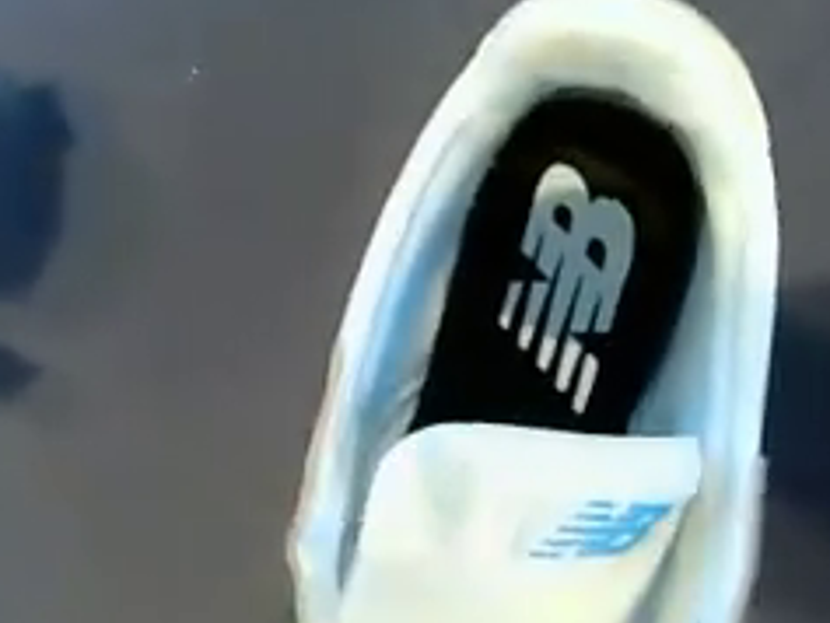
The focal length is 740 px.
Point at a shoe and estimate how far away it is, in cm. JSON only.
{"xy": [534, 474], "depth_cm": 12.5}
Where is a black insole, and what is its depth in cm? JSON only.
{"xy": [572, 281], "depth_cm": 19.1}
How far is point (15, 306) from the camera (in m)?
0.250
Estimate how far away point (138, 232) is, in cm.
24.3
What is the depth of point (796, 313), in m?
0.225
